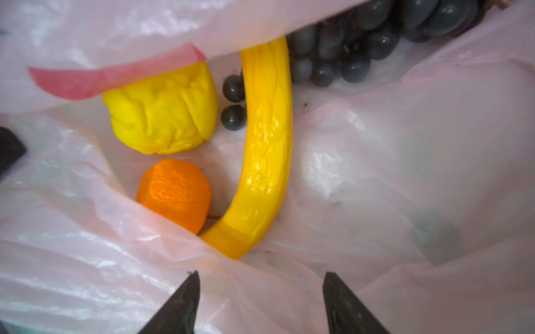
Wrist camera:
fingertips to the plastic bag near <413, 153> along approach axis ... 5 cm
range to the yellow banana near <236, 232> from gripper tips ... 3 cm
the yellow lemon near <162, 109> ahead of fingertips along the approach axis ... 5 cm
the plastic bag near <413, 153> in-plane end effector correction ... right by 10 cm, up by 4 cm
